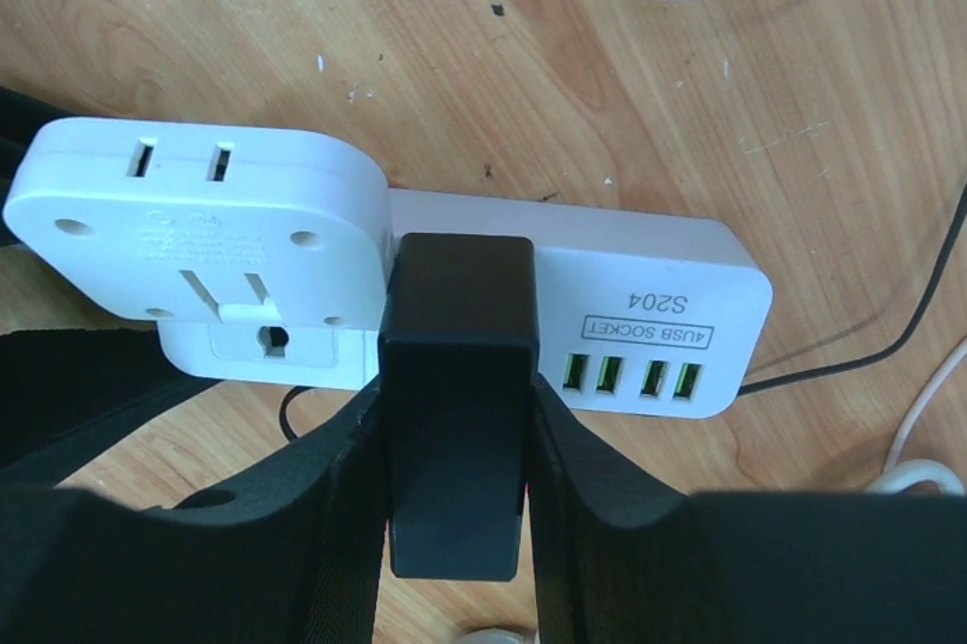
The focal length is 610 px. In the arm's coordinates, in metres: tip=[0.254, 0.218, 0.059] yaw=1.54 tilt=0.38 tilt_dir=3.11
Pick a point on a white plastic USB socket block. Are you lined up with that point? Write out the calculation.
White plastic USB socket block: pixel (232, 247)
Where the gripper would land: (461, 383)
Error right in the picture ≈ -0.040 m
Error up in the picture ≈ 0.044 m
Picture right, in the arm's axes = (cos(yaw), sin(yaw)) = (cos(1.54), sin(1.54)) = (0.031, 1.000)
Picture up, in the arm's axes = (-sin(yaw), cos(yaw)) = (-1.000, 0.031)
Move = error right * picture right + error up * picture up = -0.040 * (0.031, 1.000) + 0.044 * (-1.000, 0.031) = (-0.045, -0.039) m
New position = tip + move = (0.254, 0.218) + (-0.045, -0.039) = (0.209, 0.179) m
Distance to move = sqrt((-0.045)^2 + (-0.039)^2) = 0.060 m
Lined up (within 0.02 m)? 0.060 >= 0.02, so no
